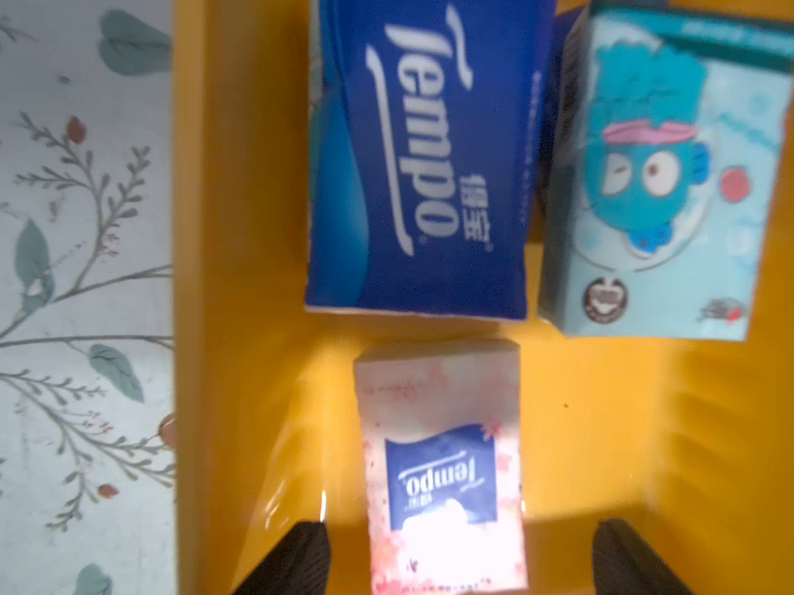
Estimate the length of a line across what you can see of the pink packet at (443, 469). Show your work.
Actual size ≈ 4.6 cm
Edges: (366, 476), (519, 464)
Size in the image = √((519 − 366)² + (476 − 464)²) = 153 px
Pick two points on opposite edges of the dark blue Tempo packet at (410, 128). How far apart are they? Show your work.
Actual size ≈ 4.8 cm
Edges: (312, 124), (538, 134)
Size in the image = √((538 − 312)² + (134 − 124)²) = 226 px
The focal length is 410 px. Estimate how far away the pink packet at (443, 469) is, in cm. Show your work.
Distance = focal length × actual size ÷ size in the image = 410 × 4.6 ÷ 153 = 12.3 cm
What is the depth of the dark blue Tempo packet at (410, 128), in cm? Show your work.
Distance = focal length × actual size ÷ size in the image = 410 × 4.8 ÷ 226 = 8.7 cm
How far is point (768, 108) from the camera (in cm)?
9.3
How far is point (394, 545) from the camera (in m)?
0.12
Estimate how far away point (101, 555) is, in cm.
14.5
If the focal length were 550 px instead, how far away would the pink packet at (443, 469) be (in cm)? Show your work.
Distance = focal length × actual size ÷ size in the image = 550 × 4.6 ÷ 153 = 16.5 cm
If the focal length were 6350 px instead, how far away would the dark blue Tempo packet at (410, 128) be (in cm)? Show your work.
Distance = focal length × actual size ÷ size in the image = 6350 × 4.8 ÷ 226 = 134.9 cm
